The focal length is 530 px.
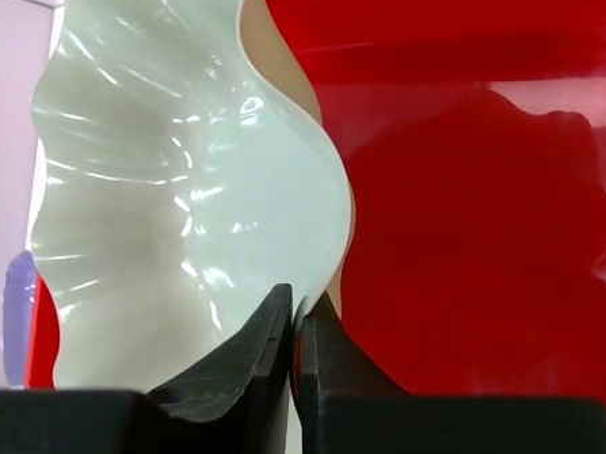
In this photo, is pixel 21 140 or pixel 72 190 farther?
pixel 21 140

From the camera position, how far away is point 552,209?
7.26 inches

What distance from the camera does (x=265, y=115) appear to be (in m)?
0.213

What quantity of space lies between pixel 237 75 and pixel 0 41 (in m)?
0.587

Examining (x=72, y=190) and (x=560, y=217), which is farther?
(x=72, y=190)

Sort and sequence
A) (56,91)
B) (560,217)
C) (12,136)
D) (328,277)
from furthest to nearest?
(12,136) > (56,91) > (560,217) > (328,277)

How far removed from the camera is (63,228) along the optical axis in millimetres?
243

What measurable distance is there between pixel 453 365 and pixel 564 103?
10.7cm

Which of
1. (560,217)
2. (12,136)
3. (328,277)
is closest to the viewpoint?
(328,277)

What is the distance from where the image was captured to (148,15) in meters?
0.215

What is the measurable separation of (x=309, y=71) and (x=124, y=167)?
10.9 centimetres

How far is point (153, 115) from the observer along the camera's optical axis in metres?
0.237

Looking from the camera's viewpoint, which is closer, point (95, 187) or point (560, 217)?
point (560, 217)

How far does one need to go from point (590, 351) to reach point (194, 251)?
6.33 inches

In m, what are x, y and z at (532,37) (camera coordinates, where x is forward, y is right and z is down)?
(0.194, 0.085, -0.070)

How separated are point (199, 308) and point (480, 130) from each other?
0.457 ft

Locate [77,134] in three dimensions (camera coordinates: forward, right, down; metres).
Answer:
(0.240, -0.100, -0.041)

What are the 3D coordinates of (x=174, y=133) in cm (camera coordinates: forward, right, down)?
(23.9, -5.7, -4.2)

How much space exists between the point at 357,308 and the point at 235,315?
0.198ft

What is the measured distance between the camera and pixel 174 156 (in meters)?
0.241

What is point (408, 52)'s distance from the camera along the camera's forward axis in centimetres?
23.4

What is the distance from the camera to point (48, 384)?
1.297 ft

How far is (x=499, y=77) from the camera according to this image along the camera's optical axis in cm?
20.3
